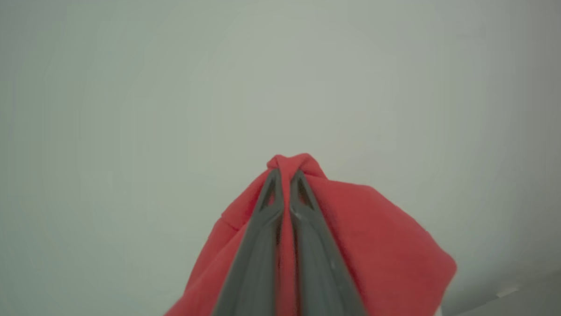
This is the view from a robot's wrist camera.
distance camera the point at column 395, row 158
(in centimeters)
Maybe 45.9 cm.
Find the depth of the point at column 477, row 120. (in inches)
Depth: 19.1 in.
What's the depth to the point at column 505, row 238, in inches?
About 22.3 in from the camera.
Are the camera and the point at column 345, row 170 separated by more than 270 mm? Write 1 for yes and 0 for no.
1
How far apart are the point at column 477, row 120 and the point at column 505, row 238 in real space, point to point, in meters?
They're about 0.347 m apart.
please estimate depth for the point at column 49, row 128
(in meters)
I'd estimate 0.327 m.
